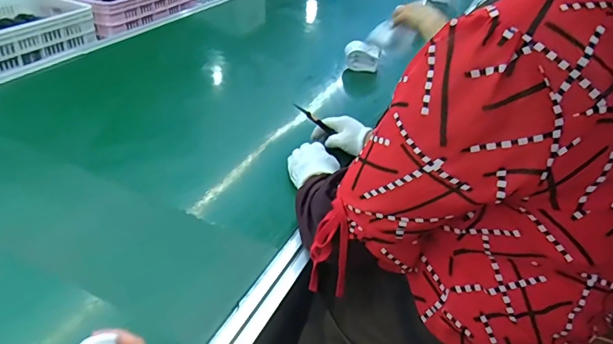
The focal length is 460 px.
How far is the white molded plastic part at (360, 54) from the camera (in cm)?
125.2
